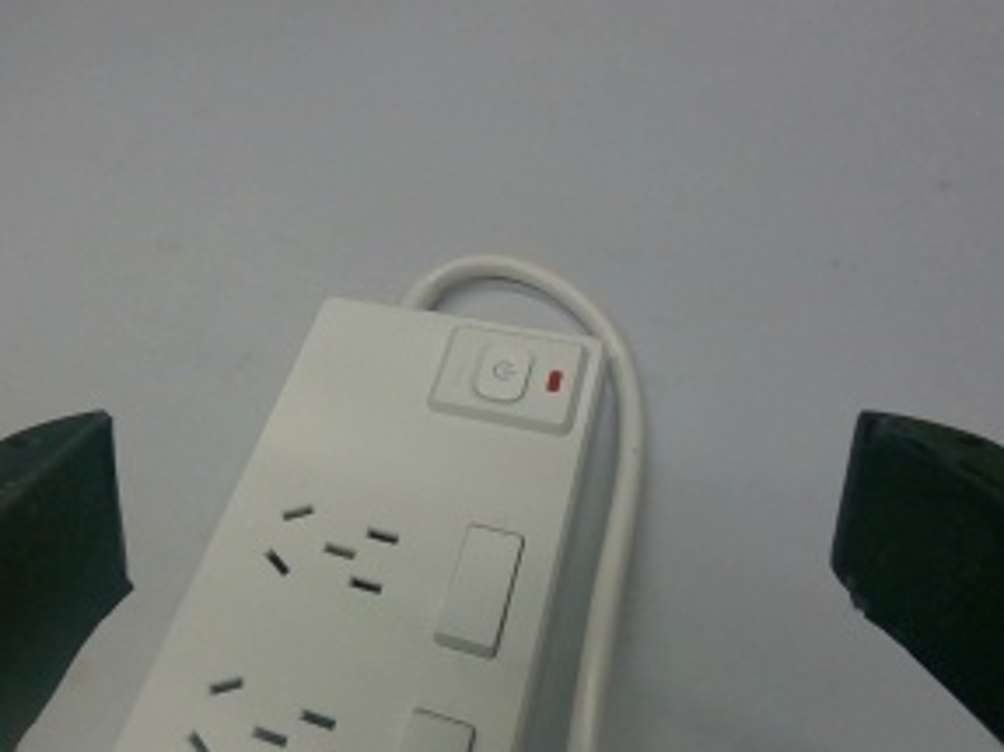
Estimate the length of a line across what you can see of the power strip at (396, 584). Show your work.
Actual size ≈ 8.4 cm
Edges: (212, 545), (547, 617)
Size in pixels = √((547 − 212)² + (617 − 545)²) = 343 px
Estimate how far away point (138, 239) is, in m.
0.298
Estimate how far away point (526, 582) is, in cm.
17.5
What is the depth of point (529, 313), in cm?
24.7
